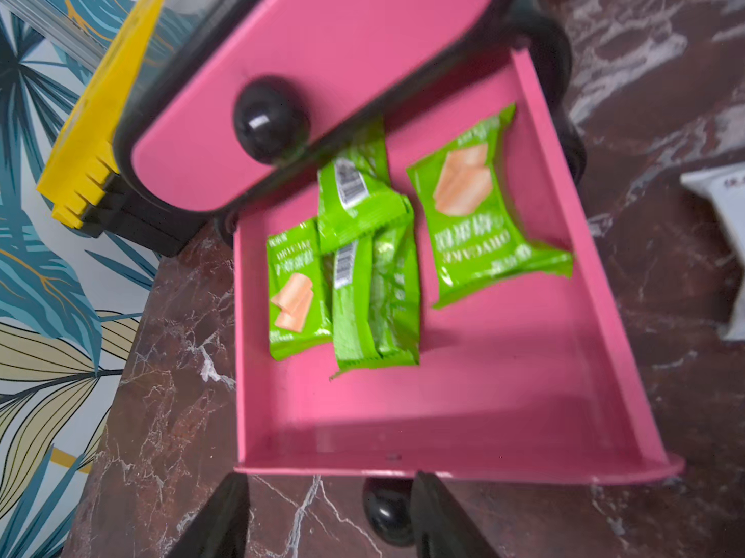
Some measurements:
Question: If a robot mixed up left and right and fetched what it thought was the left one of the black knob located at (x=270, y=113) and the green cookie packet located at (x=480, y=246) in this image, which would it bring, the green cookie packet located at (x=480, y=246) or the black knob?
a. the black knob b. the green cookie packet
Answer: b

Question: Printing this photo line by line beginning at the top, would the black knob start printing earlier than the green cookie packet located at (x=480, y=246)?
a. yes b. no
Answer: a

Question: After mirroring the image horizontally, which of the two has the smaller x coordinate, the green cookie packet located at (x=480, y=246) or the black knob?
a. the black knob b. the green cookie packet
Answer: b

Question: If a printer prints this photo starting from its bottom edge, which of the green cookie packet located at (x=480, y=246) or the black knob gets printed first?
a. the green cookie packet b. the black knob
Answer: a

